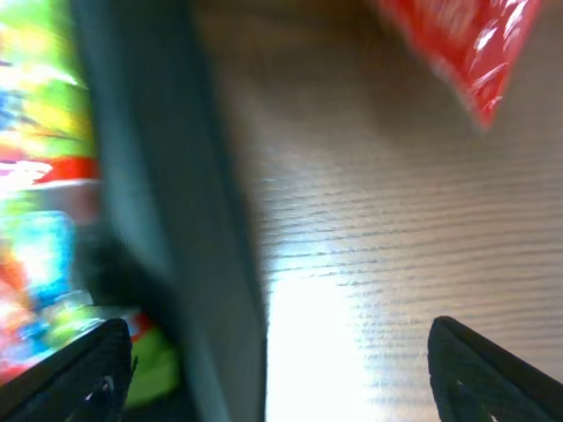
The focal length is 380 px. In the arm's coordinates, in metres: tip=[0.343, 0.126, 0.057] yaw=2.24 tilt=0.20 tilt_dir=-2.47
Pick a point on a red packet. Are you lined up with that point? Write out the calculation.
Red packet: pixel (467, 34)
Where the gripper would land: (275, 252)
Offset right in the picture ≈ 0.052 m
Offset up in the picture ≈ 0.079 m
Picture right, in the arm's axes = (cos(yaw), sin(yaw)) = (cos(2.24), sin(2.24)) = (-0.620, 0.784)
Picture up, in the arm's axes = (-sin(yaw), cos(yaw)) = (-0.784, -0.620)
Move = offset right × picture right + offset up × picture up = 0.052 × (-0.620, 0.784) + 0.079 × (-0.784, -0.620) = (-0.094, -0.008) m
Target = tip + move = (0.343, 0.126) + (-0.094, -0.008) = (0.249, 0.118) m
Length of the move = √((-0.094)² + (-0.008)²) = 0.094 m
Lined up (within 0.02 m)? 0.094 ≥ 0.02, so no
